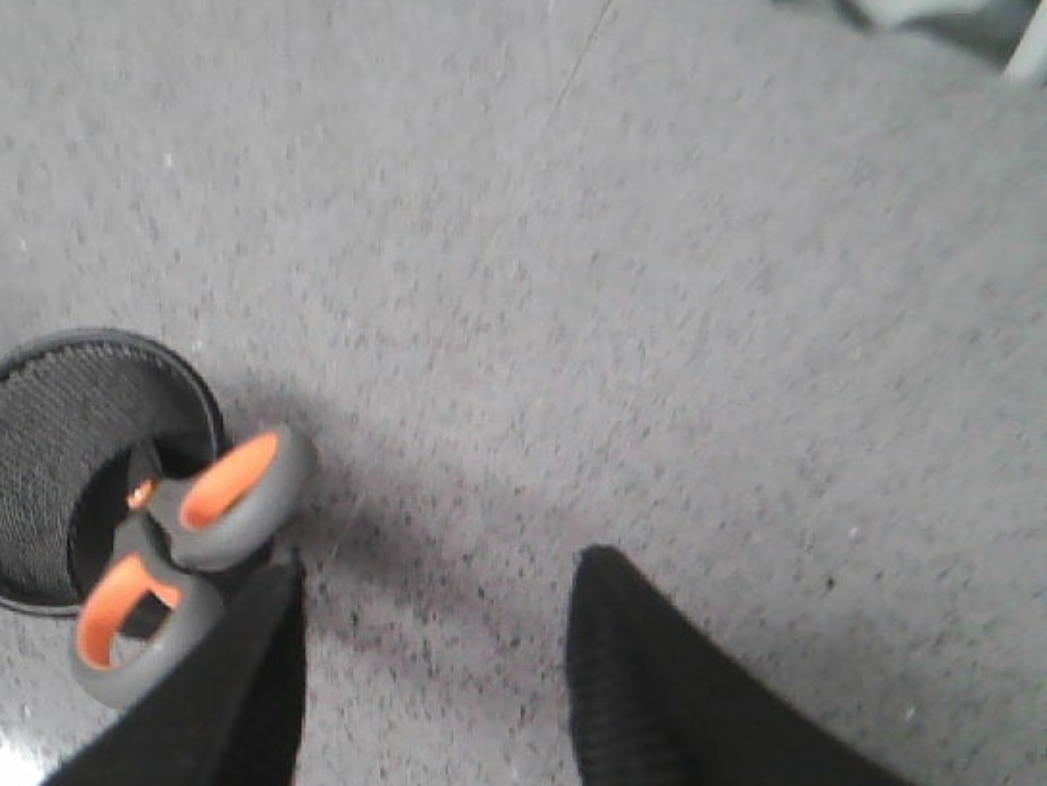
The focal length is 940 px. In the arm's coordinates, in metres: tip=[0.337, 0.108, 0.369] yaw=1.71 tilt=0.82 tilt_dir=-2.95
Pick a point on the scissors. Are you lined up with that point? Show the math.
Scissors: pixel (191, 529)
Spot straight below the gripper: (486, 762)
Error right in the picture ≈ -0.066 m
Error up in the picture ≈ 0.045 m
Picture right, in the arm's axes = (cos(yaw), sin(yaw)) = (cos(1.71), sin(1.71)) = (-0.139, 0.990)
Picture up, in the arm's axes = (-sin(yaw), cos(yaw)) = (-0.990, -0.139)
Move = error right × picture right + error up × picture up = -0.066 × (-0.139, 0.990) + 0.045 × (-0.990, -0.139) = (-0.035, -0.072) m
New position = tip + move = (0.337, 0.108) + (-0.035, -0.072) = (0.302, 0.036) m
Distance to move = √((-0.035)² + (-0.072)²) = 0.080 m
Lined up (within 0.02 m)? 0.080 ≥ 0.02, so no
